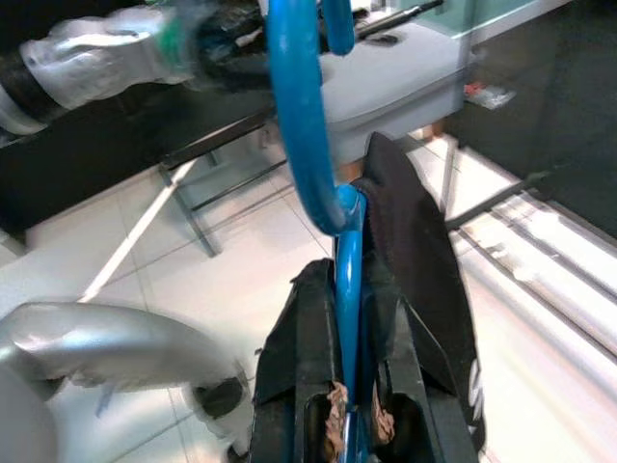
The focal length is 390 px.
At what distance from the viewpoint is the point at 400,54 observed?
98.3 centimetres

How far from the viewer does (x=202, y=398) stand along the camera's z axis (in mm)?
552

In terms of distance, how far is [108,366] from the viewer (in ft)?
1.358

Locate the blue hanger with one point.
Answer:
(299, 116)

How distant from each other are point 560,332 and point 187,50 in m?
0.958

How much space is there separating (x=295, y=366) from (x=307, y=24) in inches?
2.19

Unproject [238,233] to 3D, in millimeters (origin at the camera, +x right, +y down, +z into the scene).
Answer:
(-238, 24, 1303)

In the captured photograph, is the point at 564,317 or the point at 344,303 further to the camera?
the point at 564,317

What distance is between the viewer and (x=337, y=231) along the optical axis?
0.075 meters

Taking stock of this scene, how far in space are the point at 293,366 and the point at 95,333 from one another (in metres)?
0.409

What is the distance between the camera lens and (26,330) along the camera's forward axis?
0.366m

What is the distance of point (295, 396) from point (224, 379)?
0.548 m

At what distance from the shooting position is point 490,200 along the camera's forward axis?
3.313 ft

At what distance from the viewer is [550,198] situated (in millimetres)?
1099

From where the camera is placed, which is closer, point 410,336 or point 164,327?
point 410,336

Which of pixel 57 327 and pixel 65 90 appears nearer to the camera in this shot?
pixel 65 90

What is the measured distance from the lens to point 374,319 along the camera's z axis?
76 mm

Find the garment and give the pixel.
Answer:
[414,252]

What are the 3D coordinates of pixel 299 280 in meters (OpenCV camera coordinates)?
(-0.002, 0.012, 0.089)
